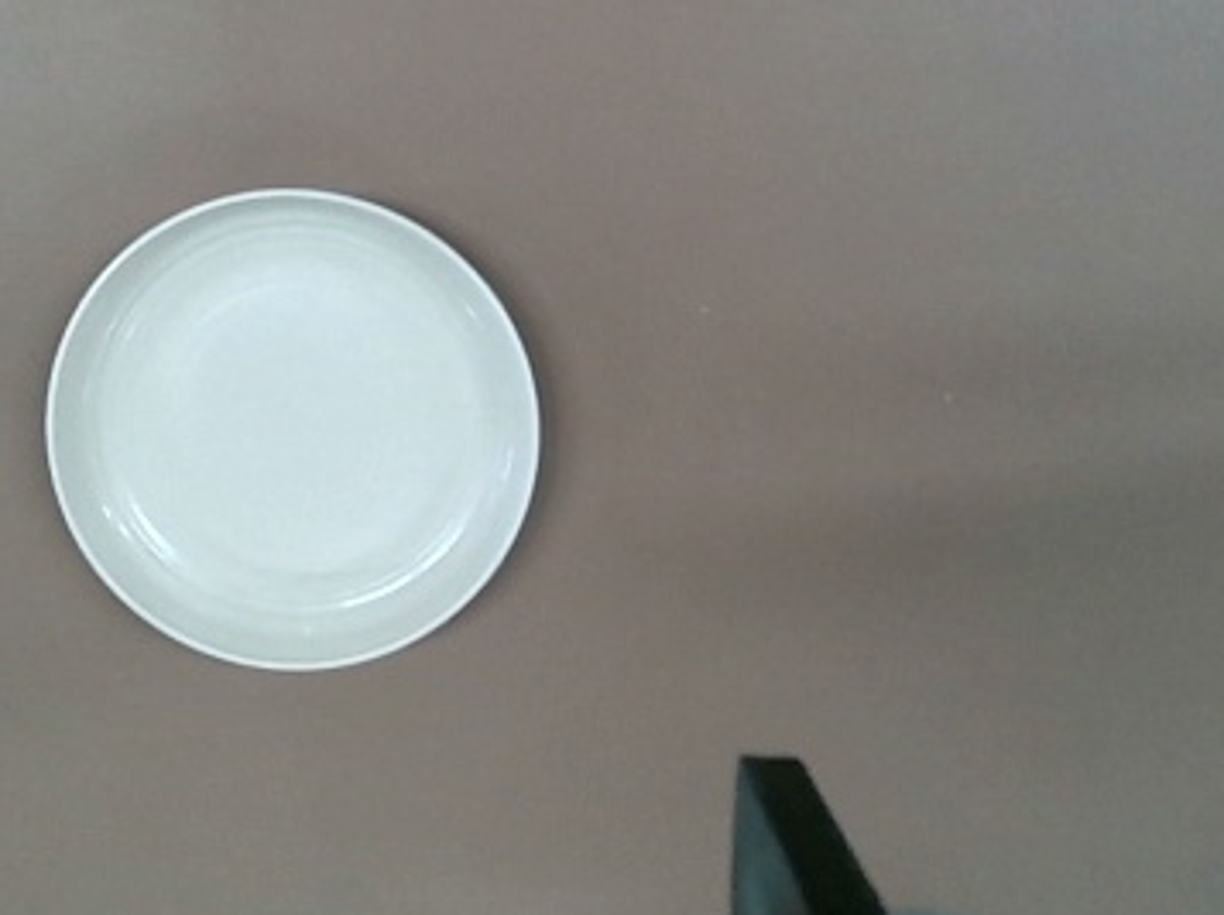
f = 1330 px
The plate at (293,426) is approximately 8 in in width.
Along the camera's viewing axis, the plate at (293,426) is 22 in out.
